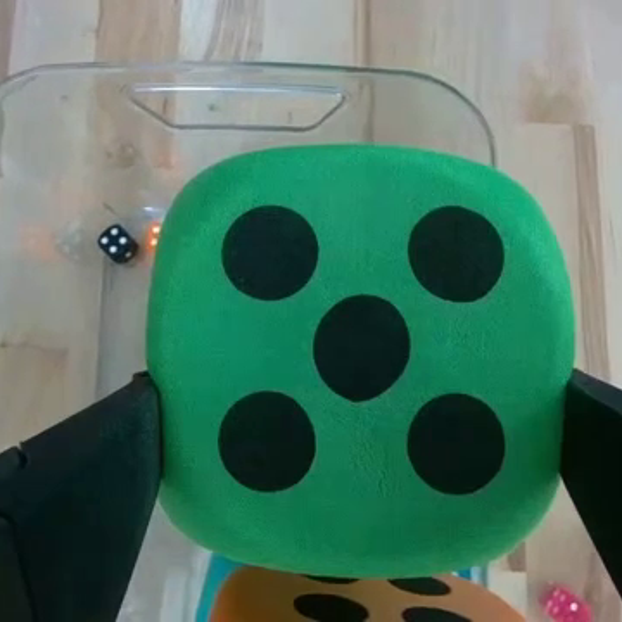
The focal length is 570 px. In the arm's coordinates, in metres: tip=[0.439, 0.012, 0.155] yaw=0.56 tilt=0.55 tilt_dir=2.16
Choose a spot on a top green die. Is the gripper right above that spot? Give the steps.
Top green die: pixel (361, 353)
Where the gripper would land: (370, 407)
Gap right in the image ≈ -0.003 m
Gap up in the image ≈ 0.009 m
Image right, in the arm's axes = (cos(yaw), sin(yaw)) = (cos(0.56), sin(0.56)) = (0.847, 0.531)
Image up, in the arm's axes = (-sin(yaw), cos(yaw)) = (-0.531, 0.847)
Move = gap right × image right + gap up × image up = -0.003 × (0.847, 0.531) + 0.009 × (-0.531, 0.847) = (-0.007, 0.006) m
Goal = tip + move = (0.439, 0.012) + (-0.007, 0.006) = (0.432, 0.018) m
Length of the move = √((-0.007)² + 0.006²) = 0.009 m
Lined up (within 0.02 m)? 0.009 < 0.02, so yes
